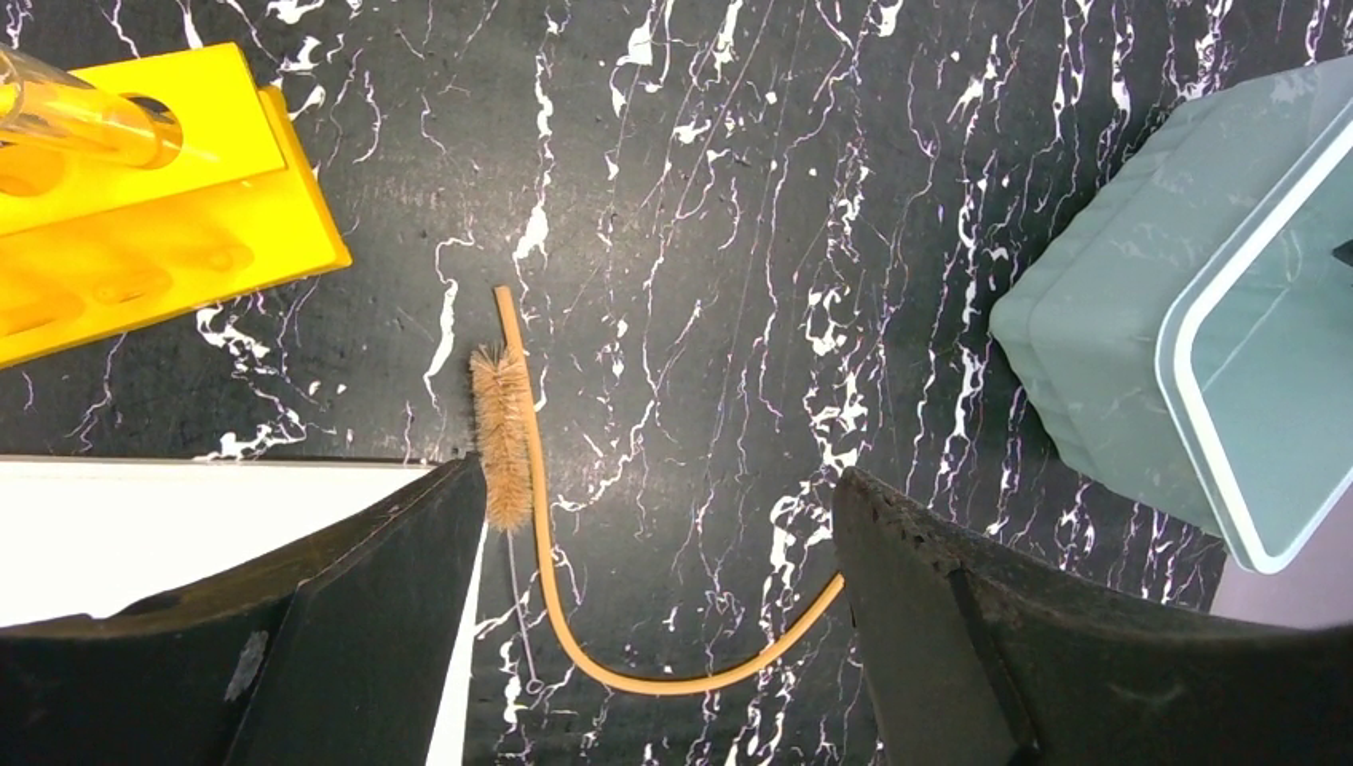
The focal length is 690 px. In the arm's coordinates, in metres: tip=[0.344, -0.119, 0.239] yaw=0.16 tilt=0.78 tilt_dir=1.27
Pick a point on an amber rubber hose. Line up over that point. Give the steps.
Amber rubber hose: pixel (664, 687)
Spot straight below the gripper: (482, 346)
Gap right in the picture ≈ 0.102 m
Gap up in the picture ≈ -0.221 m
Picture right, in the arm's axes = (cos(yaw), sin(yaw)) = (cos(0.16), sin(0.16)) = (0.987, 0.159)
Picture up, in the arm's axes = (-sin(yaw), cos(yaw)) = (-0.159, 0.987)
Move = gap right * picture right + gap up * picture up = 0.102 * (0.987, 0.159) + (-0.221) * (-0.159, 0.987) = (0.136, -0.202) m
Target = tip + move = (0.344, -0.119) + (0.136, -0.202) = (0.480, -0.321) m
Distance to move = sqrt(0.136^2 + (-0.202)^2) = 0.244 m
Lined up to begin with (within 0.02 m)? 0.244 >= 0.02, so no
